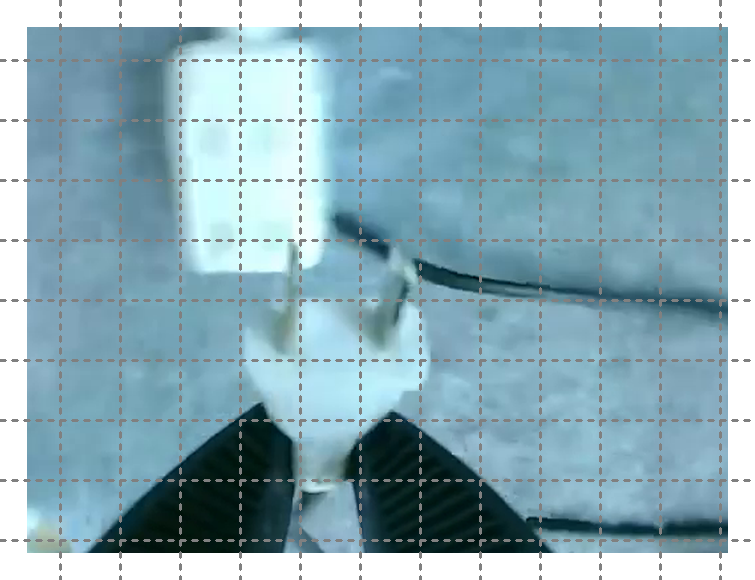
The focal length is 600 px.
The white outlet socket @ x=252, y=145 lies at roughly 12.5 centimeters from the camera.
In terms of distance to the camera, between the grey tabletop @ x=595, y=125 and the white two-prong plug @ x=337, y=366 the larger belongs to the grey tabletop.
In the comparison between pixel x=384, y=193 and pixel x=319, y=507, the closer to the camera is pixel x=384, y=193.
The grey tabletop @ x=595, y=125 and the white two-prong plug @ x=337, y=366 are 7.9 centimeters apart.
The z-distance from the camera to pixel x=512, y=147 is 13.8 centimeters.
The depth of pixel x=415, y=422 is 17.9 centimeters.
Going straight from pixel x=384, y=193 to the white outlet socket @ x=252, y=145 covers 3.6 centimeters.
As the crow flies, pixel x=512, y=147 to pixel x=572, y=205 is 2.1 centimeters.
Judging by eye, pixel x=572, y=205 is 14.3 centimeters from the camera.
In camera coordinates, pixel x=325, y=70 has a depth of 13.3 centimeters.
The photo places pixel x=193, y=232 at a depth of 13.4 centimeters.
